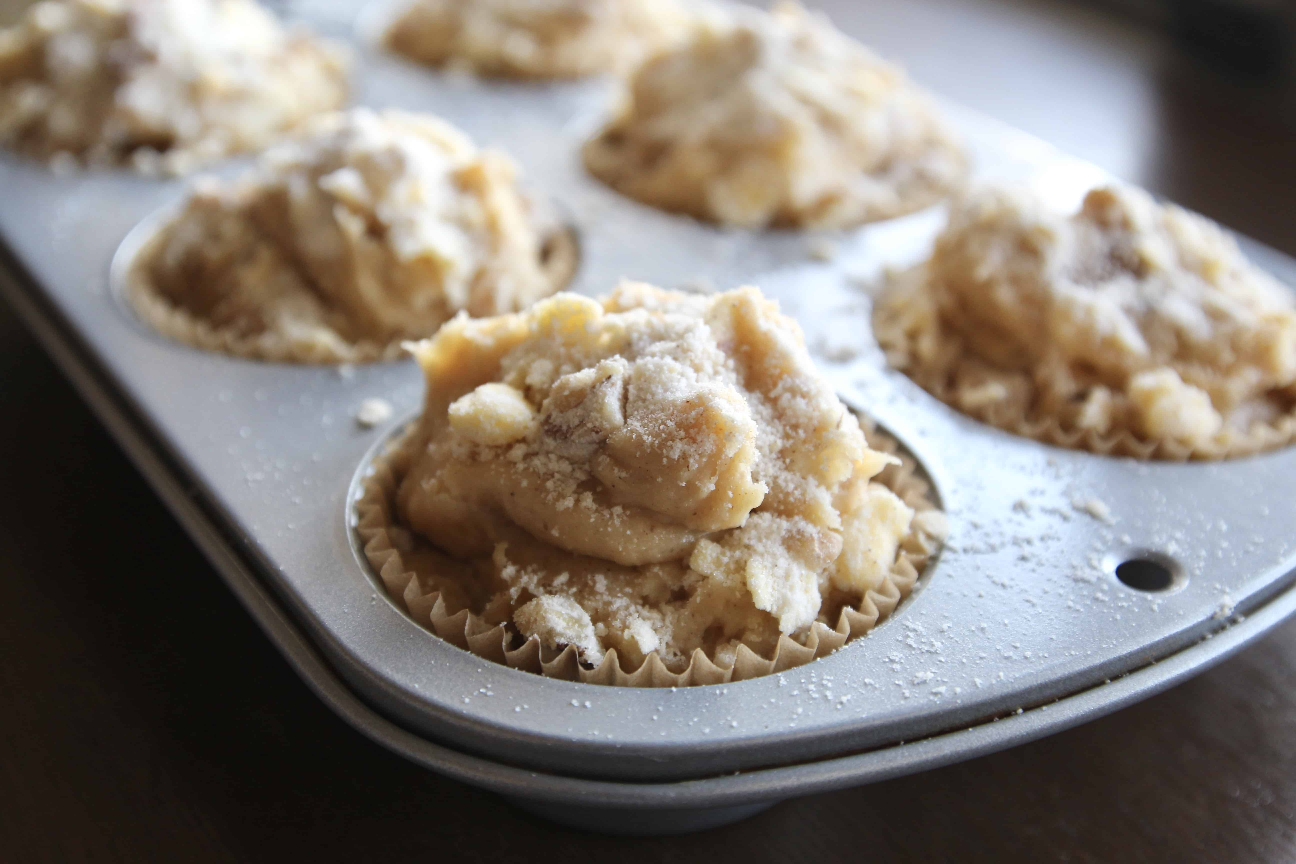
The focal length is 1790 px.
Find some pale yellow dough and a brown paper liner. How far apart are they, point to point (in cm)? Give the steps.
Pale yellow dough: at (644, 477), depth ≈ 20.7 cm
Brown paper liner: at (651, 672), depth ≈ 20.5 cm
Offset across the image ≈ 2.2 cm
Depth offset = 20.7 - 20.5 = 0.2 cm
Straight-line distance = √(offset across the image² + depth offset²) = √(2.2² + 0.2²) = 2.2 cm
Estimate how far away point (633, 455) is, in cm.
20.7
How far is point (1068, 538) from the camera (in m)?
0.232
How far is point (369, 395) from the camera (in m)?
0.253
